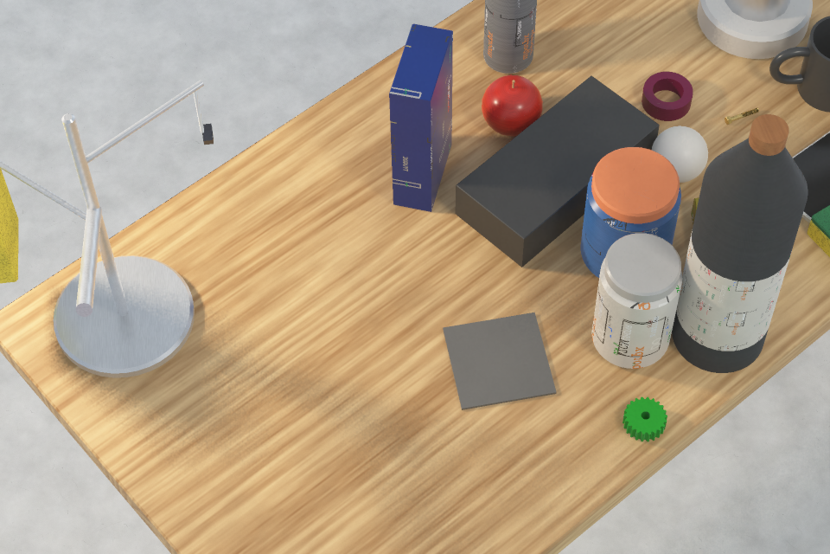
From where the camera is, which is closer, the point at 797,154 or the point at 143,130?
the point at 797,154

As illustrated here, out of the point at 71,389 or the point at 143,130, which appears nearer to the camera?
the point at 71,389

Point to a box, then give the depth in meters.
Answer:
(421, 117), 1.599 meters

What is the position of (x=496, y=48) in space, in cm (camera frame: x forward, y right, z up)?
(178.8, 8.5, 23.7)

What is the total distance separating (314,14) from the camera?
9.422ft

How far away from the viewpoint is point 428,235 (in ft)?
5.595

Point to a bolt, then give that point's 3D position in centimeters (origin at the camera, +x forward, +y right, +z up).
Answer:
[740, 116], at (177.7, 33.7, 16.6)

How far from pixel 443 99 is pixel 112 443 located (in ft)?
1.477

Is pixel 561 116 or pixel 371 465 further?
pixel 561 116

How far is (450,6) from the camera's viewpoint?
287.8 cm

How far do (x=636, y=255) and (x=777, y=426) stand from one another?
0.975 metres

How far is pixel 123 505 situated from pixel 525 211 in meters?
0.954

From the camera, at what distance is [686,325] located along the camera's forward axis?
1.582 meters

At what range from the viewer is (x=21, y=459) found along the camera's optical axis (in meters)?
2.412

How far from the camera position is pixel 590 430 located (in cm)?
158.1

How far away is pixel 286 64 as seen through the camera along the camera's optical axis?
2811mm

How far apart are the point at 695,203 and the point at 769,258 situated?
0.781ft

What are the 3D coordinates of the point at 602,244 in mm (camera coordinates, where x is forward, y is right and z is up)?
(1621, 177, 31)

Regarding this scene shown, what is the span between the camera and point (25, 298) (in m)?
1.669
